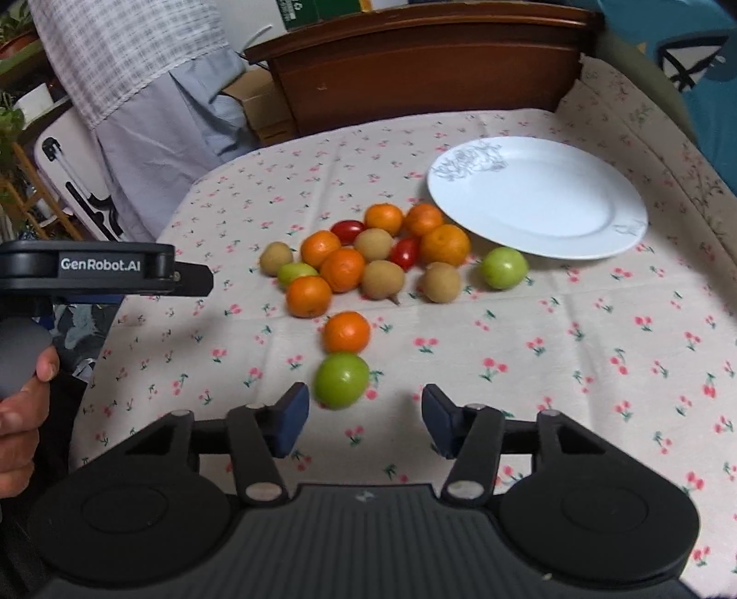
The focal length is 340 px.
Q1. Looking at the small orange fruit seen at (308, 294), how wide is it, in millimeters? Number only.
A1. 32

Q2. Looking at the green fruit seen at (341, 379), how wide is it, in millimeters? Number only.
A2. 28

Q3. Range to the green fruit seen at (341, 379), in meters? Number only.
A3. 0.184

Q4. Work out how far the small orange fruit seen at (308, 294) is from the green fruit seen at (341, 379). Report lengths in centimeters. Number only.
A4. 6.9

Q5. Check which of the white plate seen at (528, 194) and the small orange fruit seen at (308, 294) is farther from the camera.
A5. white plate

